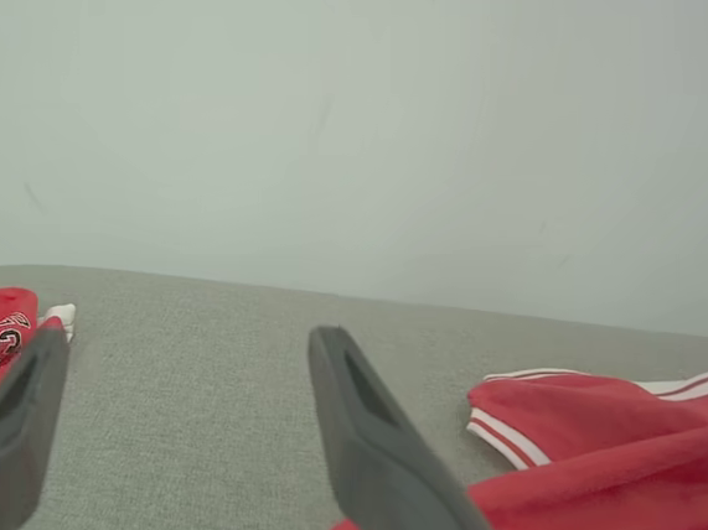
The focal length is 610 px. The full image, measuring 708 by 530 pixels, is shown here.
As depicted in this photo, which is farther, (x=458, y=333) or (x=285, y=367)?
(x=458, y=333)

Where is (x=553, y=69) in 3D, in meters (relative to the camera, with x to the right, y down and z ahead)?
(0.178, -0.180, 0.645)

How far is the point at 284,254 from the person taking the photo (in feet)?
2.22

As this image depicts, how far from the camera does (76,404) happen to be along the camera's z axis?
303mm

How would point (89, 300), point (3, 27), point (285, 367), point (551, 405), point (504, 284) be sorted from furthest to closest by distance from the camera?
point (504, 284) > point (3, 27) > point (89, 300) > point (285, 367) > point (551, 405)

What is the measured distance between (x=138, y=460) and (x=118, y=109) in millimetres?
451

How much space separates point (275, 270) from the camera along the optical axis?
2.238 feet

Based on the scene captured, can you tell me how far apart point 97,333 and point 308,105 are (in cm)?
34.9

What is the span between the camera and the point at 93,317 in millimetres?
400

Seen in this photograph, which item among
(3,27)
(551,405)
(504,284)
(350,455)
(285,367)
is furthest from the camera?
(504,284)

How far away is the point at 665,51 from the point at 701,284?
241 mm

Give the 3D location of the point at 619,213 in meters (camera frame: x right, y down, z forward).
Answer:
(0.257, -0.048, 0.696)

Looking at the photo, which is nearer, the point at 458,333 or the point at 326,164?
the point at 458,333

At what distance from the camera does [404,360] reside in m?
0.41

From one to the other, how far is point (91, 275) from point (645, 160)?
1.782 ft

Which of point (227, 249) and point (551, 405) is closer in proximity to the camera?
point (551, 405)

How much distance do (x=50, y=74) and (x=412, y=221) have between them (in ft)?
1.36

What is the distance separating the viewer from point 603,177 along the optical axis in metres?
0.68

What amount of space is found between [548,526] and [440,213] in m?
0.45

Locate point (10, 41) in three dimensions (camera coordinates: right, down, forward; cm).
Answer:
(-35.1, -24.0, 57.6)

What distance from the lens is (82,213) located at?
0.64 metres

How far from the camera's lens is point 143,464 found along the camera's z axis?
27.0 centimetres

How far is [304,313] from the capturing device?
18.07 inches
